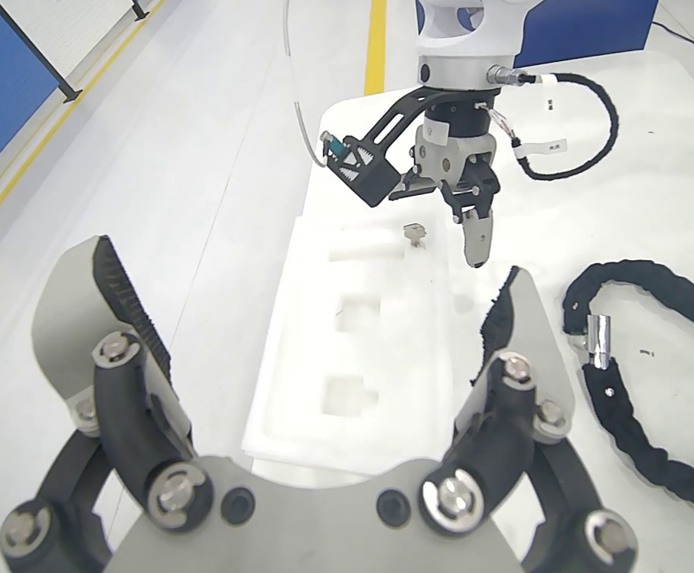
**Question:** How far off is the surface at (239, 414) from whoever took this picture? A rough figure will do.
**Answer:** 110 centimeters

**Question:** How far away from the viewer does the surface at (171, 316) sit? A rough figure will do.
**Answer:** 133 centimeters

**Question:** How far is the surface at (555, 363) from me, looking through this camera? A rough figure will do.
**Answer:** 9 centimeters

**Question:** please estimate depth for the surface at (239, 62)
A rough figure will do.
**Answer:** 222 centimeters

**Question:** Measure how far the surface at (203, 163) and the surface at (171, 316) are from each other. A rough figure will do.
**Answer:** 85 centimeters

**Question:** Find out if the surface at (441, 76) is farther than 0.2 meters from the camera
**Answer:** Yes

